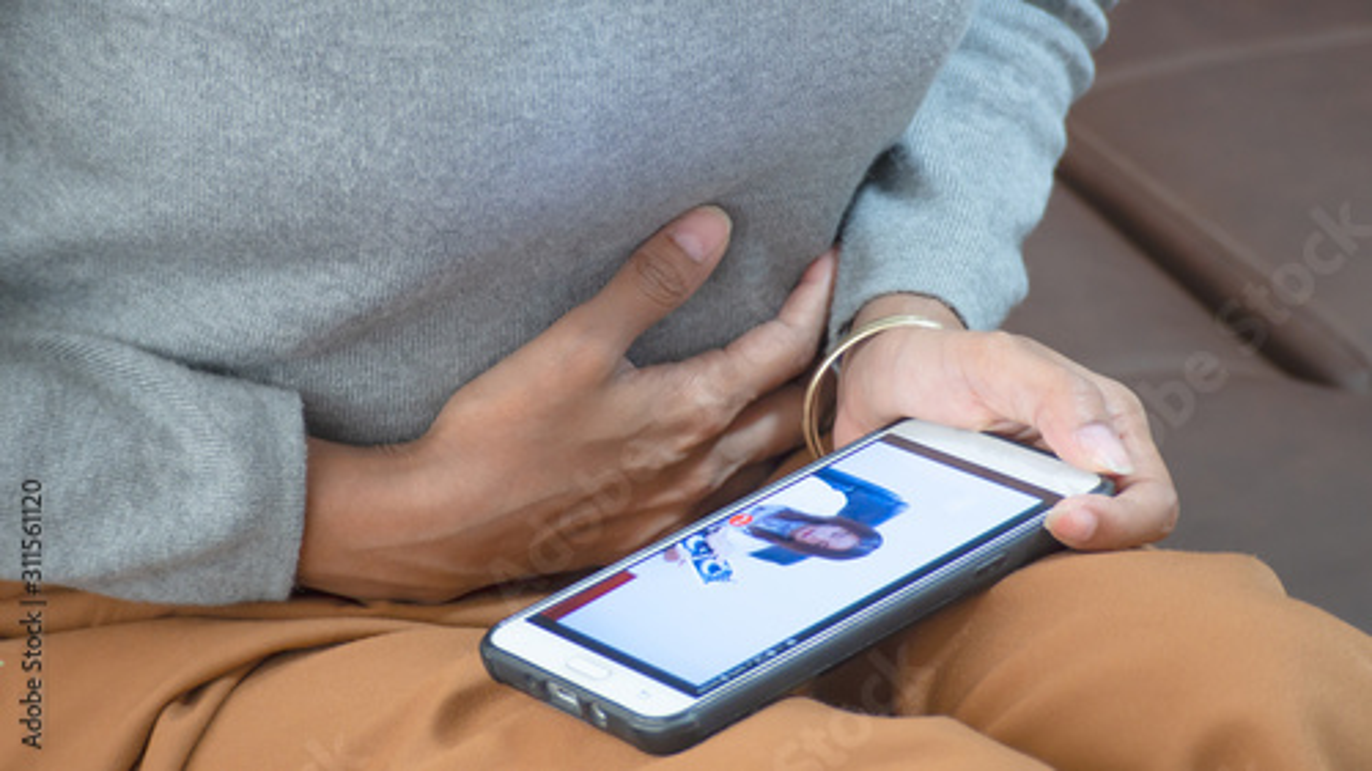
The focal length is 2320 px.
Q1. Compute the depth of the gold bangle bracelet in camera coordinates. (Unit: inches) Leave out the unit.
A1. 23.3

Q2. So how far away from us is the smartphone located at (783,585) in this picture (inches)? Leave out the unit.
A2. 20.0

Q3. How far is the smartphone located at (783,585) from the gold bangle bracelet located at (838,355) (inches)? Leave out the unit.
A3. 4.0

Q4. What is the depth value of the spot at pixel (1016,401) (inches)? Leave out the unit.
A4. 21.5

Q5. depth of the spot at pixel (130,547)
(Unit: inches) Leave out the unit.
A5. 20.7

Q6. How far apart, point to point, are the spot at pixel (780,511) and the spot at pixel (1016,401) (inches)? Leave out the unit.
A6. 2.5

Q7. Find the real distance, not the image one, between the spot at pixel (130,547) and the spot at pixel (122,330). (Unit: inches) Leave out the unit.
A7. 2.1

